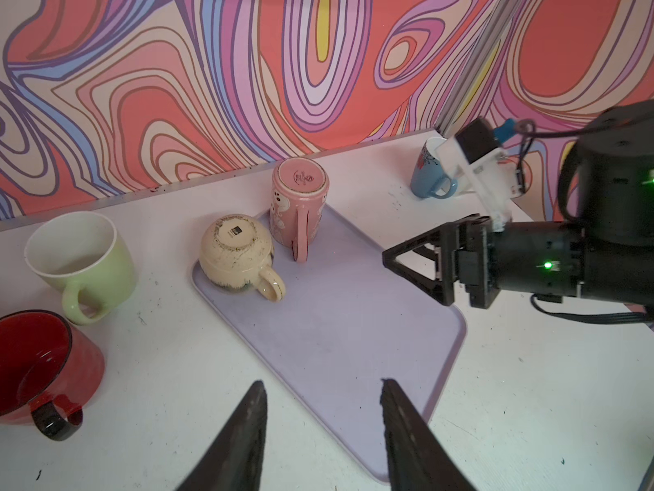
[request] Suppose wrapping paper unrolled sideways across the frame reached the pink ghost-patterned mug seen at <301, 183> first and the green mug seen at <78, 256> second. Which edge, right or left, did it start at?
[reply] right
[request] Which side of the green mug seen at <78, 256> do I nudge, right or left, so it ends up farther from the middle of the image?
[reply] right
